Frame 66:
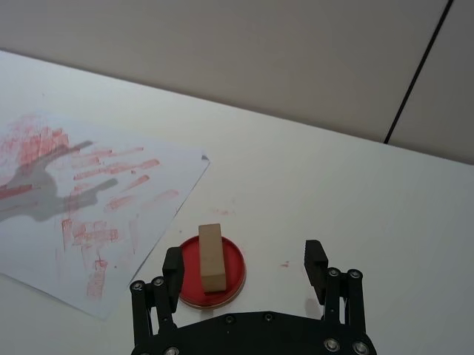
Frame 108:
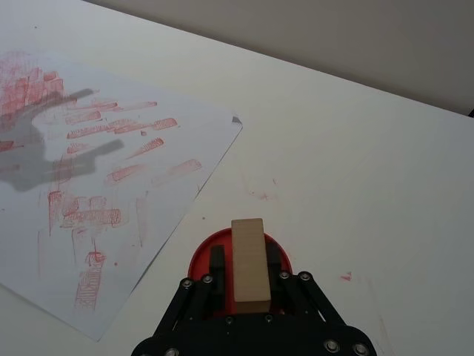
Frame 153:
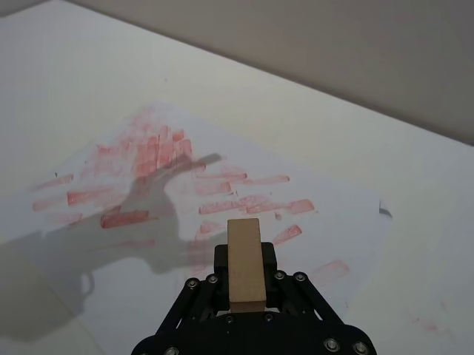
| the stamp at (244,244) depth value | 15 cm. |
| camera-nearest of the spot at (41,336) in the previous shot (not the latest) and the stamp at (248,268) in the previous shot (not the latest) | The stamp at (248,268) in the previous shot (not the latest). |
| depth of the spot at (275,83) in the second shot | 31 cm. |
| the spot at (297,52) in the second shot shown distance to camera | 32 cm. |
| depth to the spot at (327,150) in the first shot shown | 37 cm. |
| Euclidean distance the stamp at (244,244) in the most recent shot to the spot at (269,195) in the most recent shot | 11 cm. |
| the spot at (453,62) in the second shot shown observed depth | 26 cm. |
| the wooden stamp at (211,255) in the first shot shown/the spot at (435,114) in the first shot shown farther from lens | The spot at (435,114) in the first shot shown. |
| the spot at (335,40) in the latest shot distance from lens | 29 cm. |
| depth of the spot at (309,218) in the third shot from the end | 30 cm. |
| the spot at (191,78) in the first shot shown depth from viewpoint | 43 cm. |
